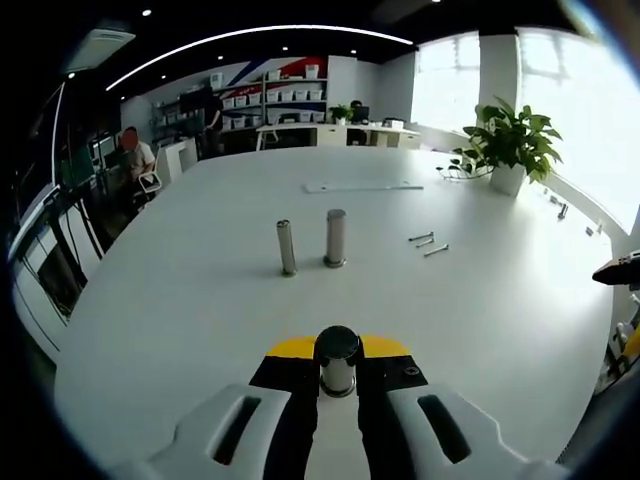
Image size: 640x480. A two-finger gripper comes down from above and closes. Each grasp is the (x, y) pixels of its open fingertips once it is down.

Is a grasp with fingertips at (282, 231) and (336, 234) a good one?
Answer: No

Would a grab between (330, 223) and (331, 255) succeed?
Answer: Yes

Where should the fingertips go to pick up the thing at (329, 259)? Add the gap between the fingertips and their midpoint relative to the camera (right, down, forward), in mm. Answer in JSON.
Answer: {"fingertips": [[314, 231], [357, 245]], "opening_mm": 54, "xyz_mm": [2, -7, 231]}

